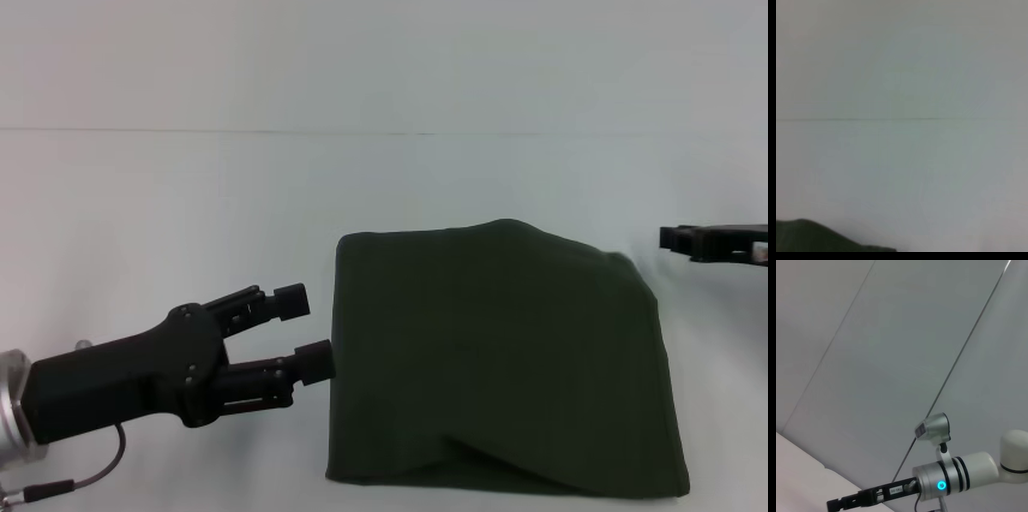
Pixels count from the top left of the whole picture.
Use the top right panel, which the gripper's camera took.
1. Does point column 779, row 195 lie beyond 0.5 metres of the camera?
Nope
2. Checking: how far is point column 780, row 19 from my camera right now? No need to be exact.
Roughly 83 centimetres from the viewpoint.
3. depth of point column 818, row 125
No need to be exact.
Its depth is about 44 centimetres.
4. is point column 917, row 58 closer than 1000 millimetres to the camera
Yep
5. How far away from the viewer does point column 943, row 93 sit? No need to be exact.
About 41 centimetres.
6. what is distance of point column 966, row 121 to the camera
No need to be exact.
It's about 36 centimetres away.
